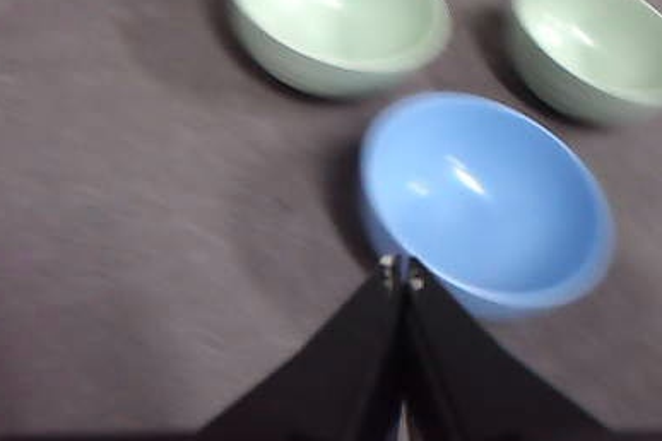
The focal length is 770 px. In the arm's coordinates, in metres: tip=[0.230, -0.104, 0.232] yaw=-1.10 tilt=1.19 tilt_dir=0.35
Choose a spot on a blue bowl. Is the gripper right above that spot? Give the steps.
Blue bowl: at (486, 199)
Spot straight below the gripper: below the image
Gap right in the image ≈ 0.118 m
Gap up in the image ≈ 0.230 m
Image right, in the arm's axes = (cos(yaw), sin(yaw)) = (cos(-1.10), sin(-1.10)) = (0.454, -0.891)
Image up, in the arm's axes = (-sin(yaw), cos(yaw)) = (0.891, 0.454)
Move = gap right · image right + gap up · image up = 0.118 · (0.454, -0.891) + 0.230 · (0.891, 0.454) = (0.259, -0.001) m
New position = tip + move = (0.230, -0.104) + (0.259, -0.001) = (0.489, -0.105) m
Length of the move = √(0.259² + (-0.001)²) = 0.259 m
Lined up (within 0.02 m)? 0.259 ≥ 0.02, so no
